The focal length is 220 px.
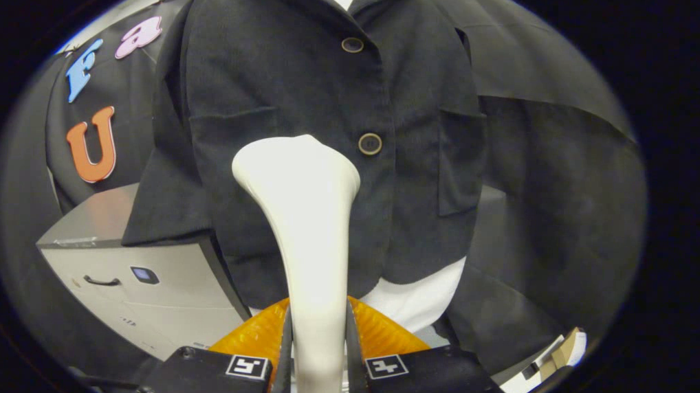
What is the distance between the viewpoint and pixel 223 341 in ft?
0.219

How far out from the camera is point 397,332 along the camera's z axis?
8.9 centimetres

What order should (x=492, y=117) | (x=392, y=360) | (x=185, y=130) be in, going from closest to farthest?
(x=392, y=360) → (x=185, y=130) → (x=492, y=117)

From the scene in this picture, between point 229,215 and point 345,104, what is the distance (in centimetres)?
15.8

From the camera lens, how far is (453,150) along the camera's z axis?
0.250m

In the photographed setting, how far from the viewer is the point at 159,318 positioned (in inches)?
8.66

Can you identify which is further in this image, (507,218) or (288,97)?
(507,218)

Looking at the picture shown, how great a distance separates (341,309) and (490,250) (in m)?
0.955

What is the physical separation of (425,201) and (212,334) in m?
0.436

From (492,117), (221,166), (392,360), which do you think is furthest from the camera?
(492,117)

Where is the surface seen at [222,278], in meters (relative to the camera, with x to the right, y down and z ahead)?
(-0.151, 0.112, 0.216)

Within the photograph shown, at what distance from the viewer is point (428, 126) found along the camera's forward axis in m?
0.231

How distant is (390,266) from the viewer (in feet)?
0.847

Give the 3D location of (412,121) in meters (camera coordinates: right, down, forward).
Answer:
(0.071, -0.094, 0.225)

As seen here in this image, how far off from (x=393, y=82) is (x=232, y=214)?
0.223 m

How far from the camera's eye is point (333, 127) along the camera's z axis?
7.63 inches

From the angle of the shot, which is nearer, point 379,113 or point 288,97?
point 288,97

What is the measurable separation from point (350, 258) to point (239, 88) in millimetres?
215

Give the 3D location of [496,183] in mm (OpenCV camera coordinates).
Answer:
(598, -75, 753)

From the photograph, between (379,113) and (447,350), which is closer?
(447,350)

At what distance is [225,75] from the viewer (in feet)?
0.469

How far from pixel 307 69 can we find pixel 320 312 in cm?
22.3

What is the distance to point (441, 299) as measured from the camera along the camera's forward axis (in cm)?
32.0
